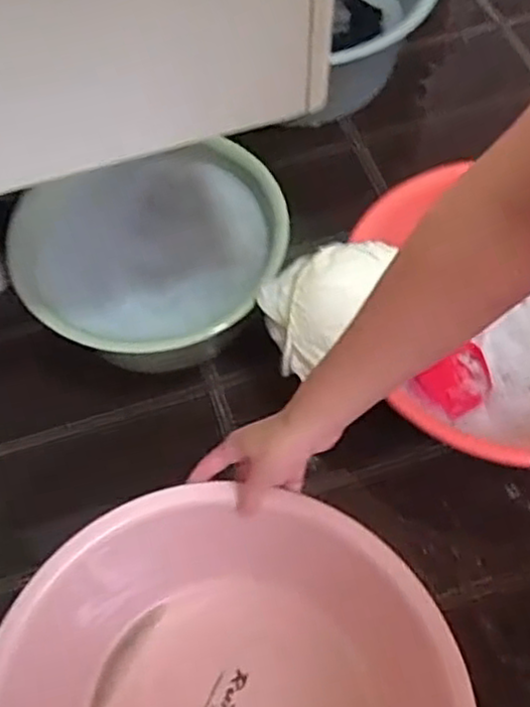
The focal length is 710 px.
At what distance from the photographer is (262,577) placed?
0.677 m

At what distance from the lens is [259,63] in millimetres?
521

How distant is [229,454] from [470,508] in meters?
0.339

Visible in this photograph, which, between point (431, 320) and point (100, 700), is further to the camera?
point (100, 700)

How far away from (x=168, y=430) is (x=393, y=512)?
273 millimetres

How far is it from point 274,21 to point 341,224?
602 millimetres

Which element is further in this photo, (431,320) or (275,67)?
(275,67)

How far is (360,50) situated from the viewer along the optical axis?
88.7cm

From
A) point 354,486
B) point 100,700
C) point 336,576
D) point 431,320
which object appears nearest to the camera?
point 431,320

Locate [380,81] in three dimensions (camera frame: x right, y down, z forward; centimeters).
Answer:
(16.5, -39.3, 102.7)

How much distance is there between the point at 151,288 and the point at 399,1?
0.634 m

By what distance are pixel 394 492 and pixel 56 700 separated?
1.300ft

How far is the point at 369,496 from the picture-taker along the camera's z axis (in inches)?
30.26

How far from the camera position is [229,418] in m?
0.839

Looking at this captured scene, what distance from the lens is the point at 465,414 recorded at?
0.778 m

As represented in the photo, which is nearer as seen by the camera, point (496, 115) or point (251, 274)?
point (251, 274)

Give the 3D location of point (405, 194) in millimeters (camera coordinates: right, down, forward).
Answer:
(156, -177, 797)

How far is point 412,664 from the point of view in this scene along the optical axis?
2.099ft

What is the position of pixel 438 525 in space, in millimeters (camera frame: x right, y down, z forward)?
(184, 183, 761)

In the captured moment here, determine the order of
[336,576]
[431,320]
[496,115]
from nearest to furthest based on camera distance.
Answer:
[431,320] < [336,576] < [496,115]

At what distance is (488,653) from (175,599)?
310 millimetres

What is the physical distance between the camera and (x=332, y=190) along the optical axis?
3.506ft

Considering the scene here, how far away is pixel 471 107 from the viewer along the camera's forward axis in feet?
3.380
